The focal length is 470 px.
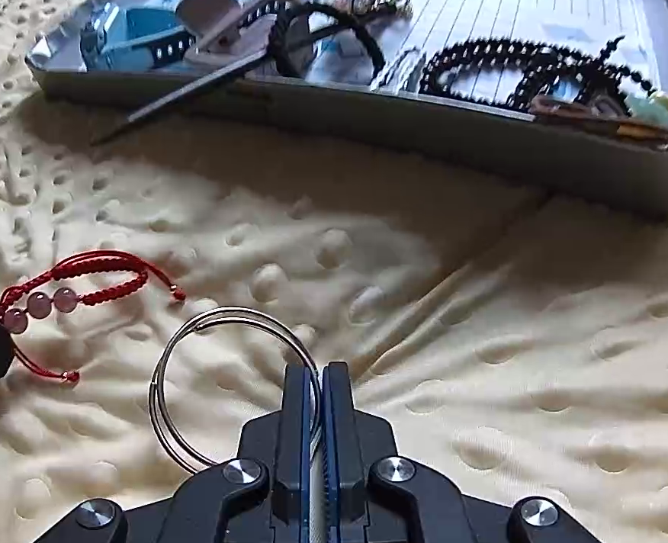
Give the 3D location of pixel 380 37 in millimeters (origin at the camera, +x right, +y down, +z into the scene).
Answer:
(23, -111, 204)

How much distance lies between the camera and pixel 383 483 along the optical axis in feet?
0.248

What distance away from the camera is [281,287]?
13.8 centimetres

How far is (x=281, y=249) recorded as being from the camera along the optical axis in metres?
0.145

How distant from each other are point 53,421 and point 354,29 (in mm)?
188

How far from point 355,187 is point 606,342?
0.094m

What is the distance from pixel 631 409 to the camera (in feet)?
0.299

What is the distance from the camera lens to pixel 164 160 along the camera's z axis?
0.181 meters

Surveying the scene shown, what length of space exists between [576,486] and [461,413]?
0.032 metres

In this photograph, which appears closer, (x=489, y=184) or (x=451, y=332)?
(x=451, y=332)

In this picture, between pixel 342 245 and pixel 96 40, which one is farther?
pixel 96 40

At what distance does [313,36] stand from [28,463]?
0.186 metres

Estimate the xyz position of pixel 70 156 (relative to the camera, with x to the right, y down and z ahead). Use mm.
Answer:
(-129, -56, 199)

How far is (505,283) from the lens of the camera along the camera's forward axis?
12.8 cm

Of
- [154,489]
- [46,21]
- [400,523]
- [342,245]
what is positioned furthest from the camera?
[46,21]

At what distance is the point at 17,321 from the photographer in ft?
0.362

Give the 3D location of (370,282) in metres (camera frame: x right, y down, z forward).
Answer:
(0.011, 0.003, 0.136)

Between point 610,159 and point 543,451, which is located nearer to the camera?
point 543,451

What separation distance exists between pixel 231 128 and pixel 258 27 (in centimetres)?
4.8

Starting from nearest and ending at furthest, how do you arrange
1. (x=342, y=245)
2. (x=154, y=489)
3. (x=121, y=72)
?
(x=154, y=489)
(x=342, y=245)
(x=121, y=72)

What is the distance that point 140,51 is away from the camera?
8.06 inches

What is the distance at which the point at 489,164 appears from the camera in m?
0.149

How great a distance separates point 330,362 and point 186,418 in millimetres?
40
